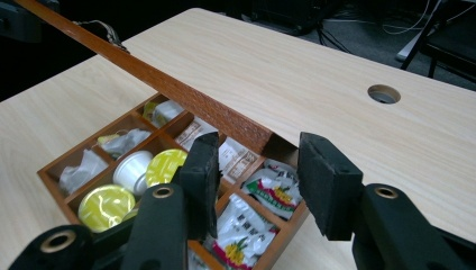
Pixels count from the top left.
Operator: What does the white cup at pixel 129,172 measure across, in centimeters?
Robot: About 3.2 cm across.
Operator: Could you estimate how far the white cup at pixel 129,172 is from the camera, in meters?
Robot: The camera is 0.272 m from the white cup at pixel 129,172.
